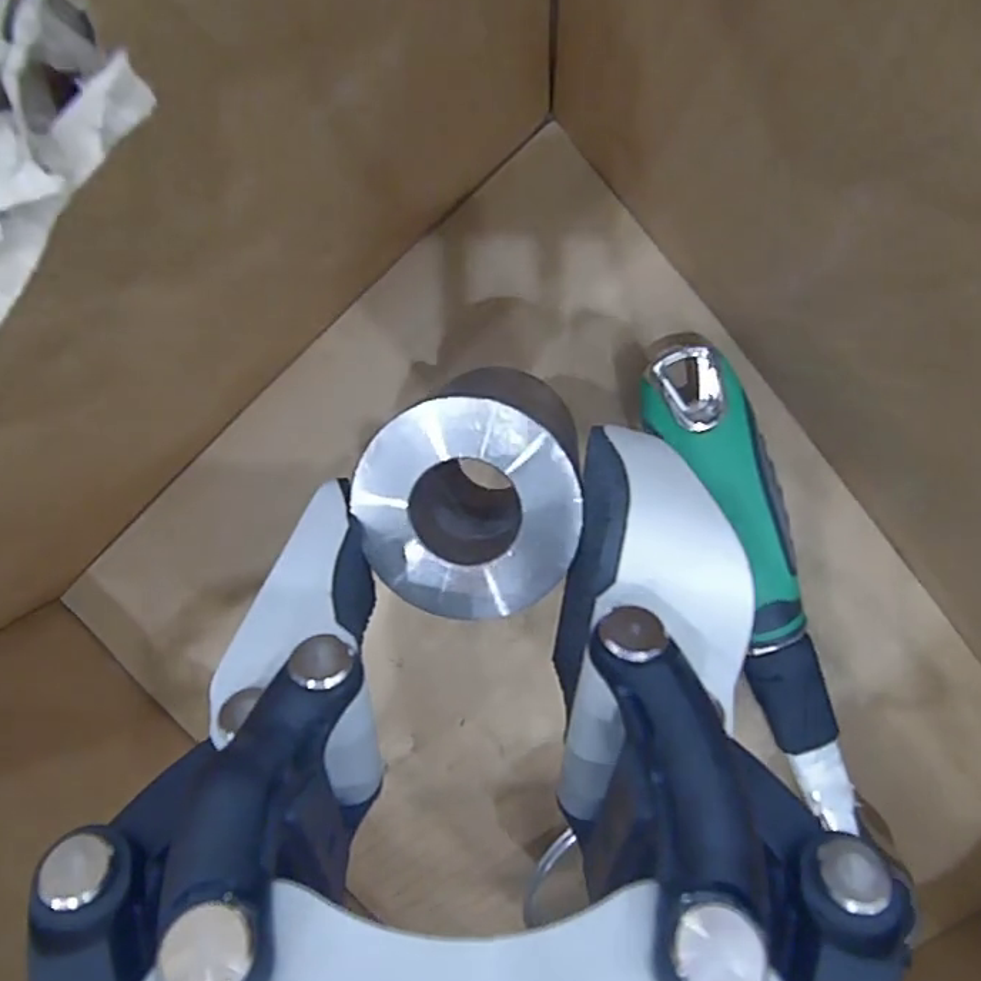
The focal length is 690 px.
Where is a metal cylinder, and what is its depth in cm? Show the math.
Location: (516, 576)
Endpoints: (350, 506), (581, 506)
Size in pixels = 581 - 350 = 231 px
Actual size ≈ 3.7 cm
Depth = focal length × actual size / size in pixels = 690 × 3.7 / 231 = 11.1 cm
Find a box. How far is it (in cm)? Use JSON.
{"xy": [816, 130], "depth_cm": 8.4}
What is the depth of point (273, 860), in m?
0.070
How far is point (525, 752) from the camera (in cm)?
22.6
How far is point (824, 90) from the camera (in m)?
0.076
